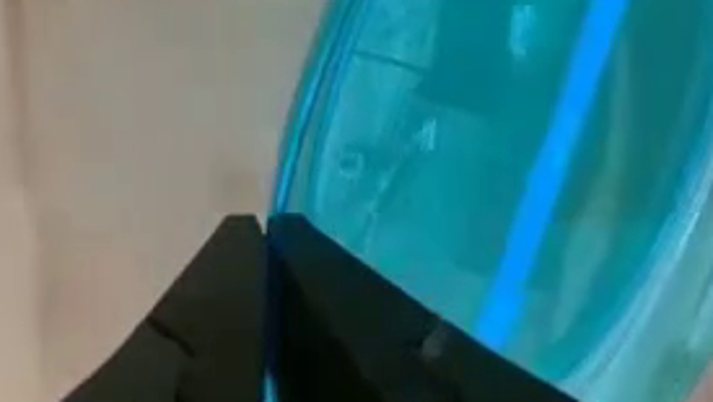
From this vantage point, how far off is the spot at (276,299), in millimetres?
Looks like 90 mm.
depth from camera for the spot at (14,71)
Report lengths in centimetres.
Somewhere near 18.7 cm.
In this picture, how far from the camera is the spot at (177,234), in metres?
It's about 0.218 m away.
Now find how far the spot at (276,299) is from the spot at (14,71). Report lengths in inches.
roughly 5.0 in
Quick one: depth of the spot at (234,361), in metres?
Roughly 0.068 m.
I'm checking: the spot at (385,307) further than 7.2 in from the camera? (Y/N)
N
